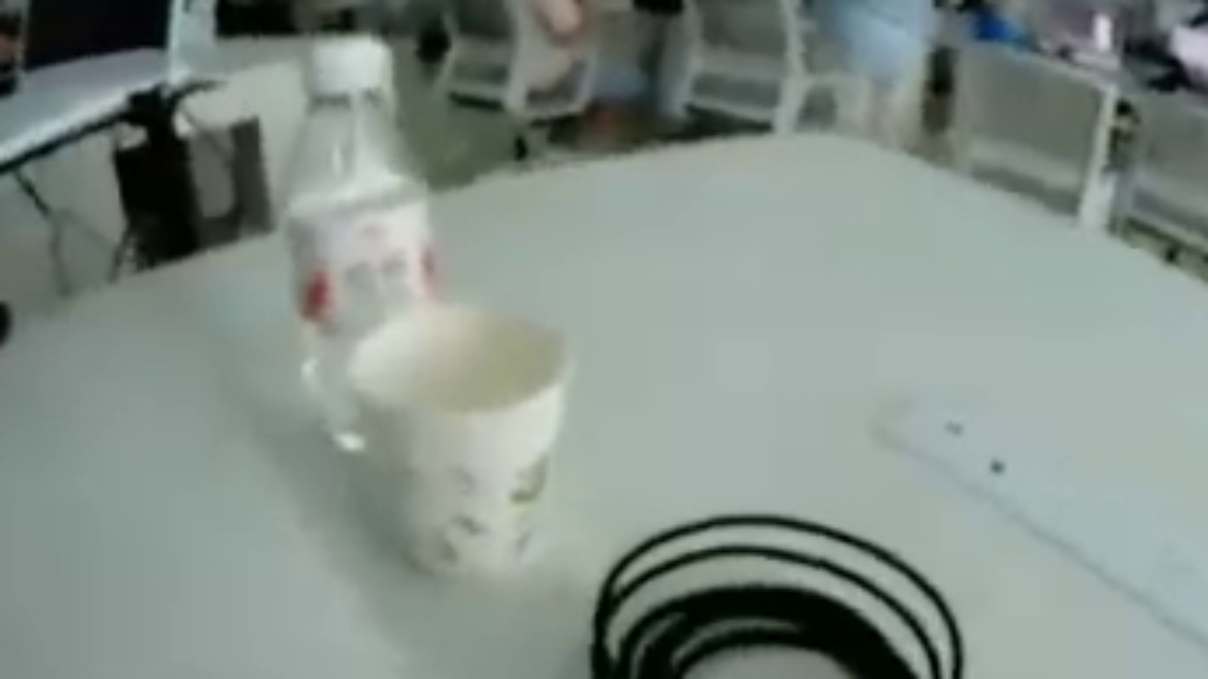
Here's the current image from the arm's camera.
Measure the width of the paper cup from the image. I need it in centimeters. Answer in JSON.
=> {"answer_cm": 6.0}
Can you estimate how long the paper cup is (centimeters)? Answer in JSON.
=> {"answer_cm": 9.3}
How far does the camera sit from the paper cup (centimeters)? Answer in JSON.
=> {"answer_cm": 25.9}
